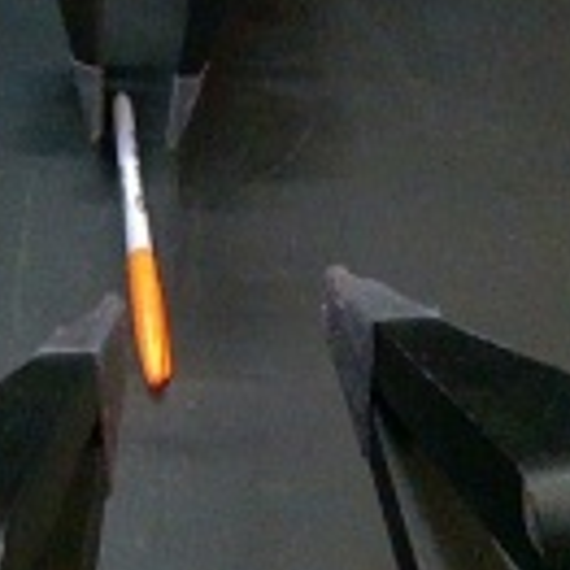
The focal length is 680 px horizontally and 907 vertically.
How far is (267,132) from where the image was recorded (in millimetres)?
378

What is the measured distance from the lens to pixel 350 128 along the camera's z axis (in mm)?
389

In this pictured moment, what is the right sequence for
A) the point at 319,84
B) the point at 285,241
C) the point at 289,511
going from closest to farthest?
the point at 289,511 → the point at 285,241 → the point at 319,84

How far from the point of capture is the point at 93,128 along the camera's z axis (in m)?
0.34

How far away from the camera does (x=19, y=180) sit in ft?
1.09

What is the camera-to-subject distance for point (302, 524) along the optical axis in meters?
0.29

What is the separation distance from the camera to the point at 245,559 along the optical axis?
0.28m

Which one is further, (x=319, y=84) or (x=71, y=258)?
(x=319, y=84)

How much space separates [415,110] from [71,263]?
0.21 meters

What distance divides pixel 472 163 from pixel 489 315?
7.7 cm

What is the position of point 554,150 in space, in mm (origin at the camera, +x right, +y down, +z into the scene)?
(156, -60, 410)

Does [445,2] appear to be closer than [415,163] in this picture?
No

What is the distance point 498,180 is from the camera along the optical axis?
0.39m

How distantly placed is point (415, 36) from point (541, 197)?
0.11 metres

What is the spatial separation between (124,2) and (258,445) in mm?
228

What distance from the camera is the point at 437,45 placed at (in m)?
0.43

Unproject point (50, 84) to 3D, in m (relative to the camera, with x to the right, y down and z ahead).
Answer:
(-0.131, -0.083, 0.364)

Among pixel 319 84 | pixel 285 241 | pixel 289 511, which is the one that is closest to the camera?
pixel 289 511

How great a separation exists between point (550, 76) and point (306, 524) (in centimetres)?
27.9

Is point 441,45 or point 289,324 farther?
point 441,45

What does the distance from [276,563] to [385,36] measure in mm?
259

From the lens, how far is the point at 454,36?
44.2 cm

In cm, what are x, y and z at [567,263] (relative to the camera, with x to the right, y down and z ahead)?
(14.7, -0.9, 37.4)
